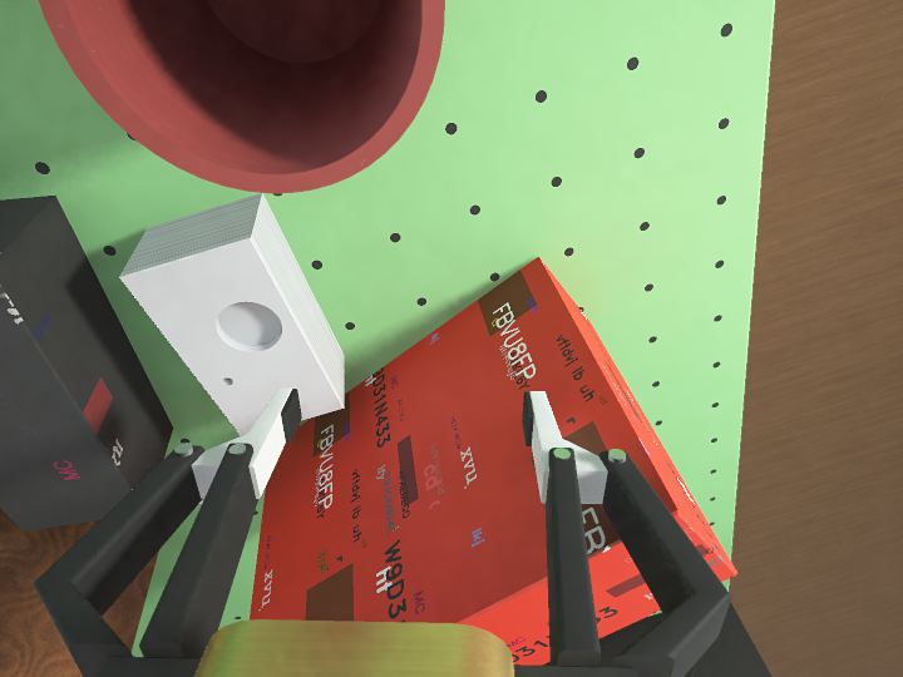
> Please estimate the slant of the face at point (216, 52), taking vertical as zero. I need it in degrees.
Around 1°
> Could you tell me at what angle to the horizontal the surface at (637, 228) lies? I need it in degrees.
Around 0°
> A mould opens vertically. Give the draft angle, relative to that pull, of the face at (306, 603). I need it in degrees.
Around 0°
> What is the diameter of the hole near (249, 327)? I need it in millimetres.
Around 24 mm
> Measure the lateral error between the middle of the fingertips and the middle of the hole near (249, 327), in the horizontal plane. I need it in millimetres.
Around 57 mm
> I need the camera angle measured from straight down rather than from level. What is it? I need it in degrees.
Around 40°
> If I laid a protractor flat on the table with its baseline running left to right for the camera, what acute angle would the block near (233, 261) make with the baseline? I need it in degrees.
Around 76°
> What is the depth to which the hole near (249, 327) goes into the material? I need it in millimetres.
Around 5 mm
